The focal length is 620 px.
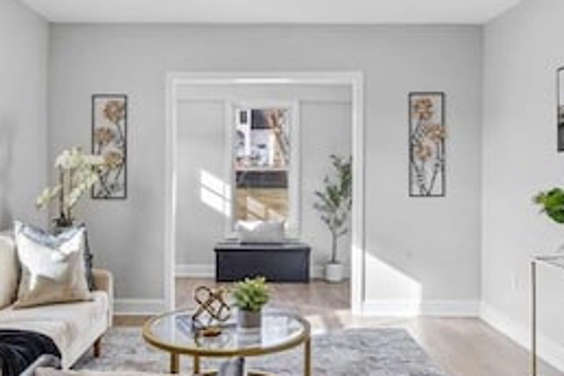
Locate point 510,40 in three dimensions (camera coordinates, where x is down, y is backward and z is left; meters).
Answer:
(-1.14, -4.82, -1.76)

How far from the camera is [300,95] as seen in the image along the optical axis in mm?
7799

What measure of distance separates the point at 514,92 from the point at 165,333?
323 centimetres

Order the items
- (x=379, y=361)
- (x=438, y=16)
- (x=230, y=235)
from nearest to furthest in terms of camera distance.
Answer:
1. (x=379, y=361)
2. (x=438, y=16)
3. (x=230, y=235)

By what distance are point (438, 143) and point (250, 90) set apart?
310cm

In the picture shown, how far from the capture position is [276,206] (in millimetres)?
7955

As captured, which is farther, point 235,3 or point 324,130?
point 324,130

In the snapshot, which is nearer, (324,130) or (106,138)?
(106,138)

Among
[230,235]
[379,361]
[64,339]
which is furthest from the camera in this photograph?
[230,235]

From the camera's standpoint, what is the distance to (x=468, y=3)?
15.4 feet

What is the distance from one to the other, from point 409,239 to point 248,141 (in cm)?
312

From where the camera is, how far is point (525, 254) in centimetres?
460

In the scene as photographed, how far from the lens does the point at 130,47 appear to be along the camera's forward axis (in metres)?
5.30

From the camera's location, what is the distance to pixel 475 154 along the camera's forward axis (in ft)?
17.7

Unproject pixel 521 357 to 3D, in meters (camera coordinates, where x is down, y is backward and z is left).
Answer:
(1.14, -4.27, -1.61)

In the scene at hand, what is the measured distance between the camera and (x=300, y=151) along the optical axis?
25.8 feet

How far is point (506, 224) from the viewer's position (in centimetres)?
493

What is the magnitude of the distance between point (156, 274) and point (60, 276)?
169 centimetres

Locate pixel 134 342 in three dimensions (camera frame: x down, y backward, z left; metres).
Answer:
(1.11, -4.47, 1.07)

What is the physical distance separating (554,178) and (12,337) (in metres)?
3.38

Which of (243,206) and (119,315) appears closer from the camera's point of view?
(119,315)

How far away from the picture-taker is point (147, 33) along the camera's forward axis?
17.4ft

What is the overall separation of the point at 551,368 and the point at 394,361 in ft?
3.28
